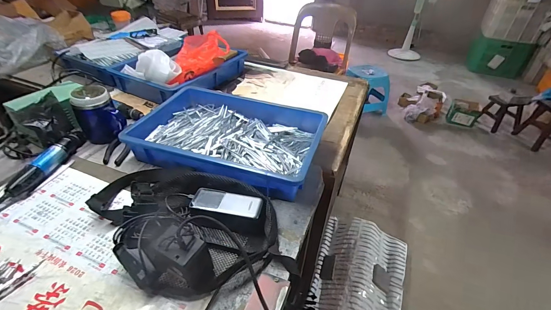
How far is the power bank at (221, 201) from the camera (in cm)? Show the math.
Edges: (193, 197), (260, 208)
Real span across the view ≈ 12.9 cm
Span in pixels = √((260 − 193)² + (208 − 197)²) = 68 px
Focal length ≈ 280 px
Depth = focal length × real span / span in pixels = 280 × 12.9 / 68 = 53.1 cm
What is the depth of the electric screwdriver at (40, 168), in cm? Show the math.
Edges: (8, 195), (82, 133)
Real span across the view ≈ 22.0 cm
Span in pixels = √((82 − 8)² + (195 − 133)²) = 97 px
Depth = focal length × real span / span in pixels = 280 × 22.0 / 97 = 63.5 cm
